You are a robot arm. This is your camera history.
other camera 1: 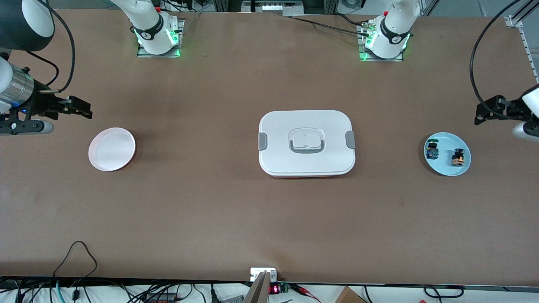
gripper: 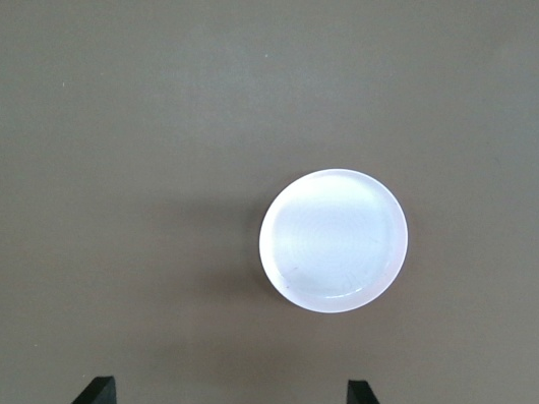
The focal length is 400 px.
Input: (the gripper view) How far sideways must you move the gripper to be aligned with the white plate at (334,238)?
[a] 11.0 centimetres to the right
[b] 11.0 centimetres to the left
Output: a
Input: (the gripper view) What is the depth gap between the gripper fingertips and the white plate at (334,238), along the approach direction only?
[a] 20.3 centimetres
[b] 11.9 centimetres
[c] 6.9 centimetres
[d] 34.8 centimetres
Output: d
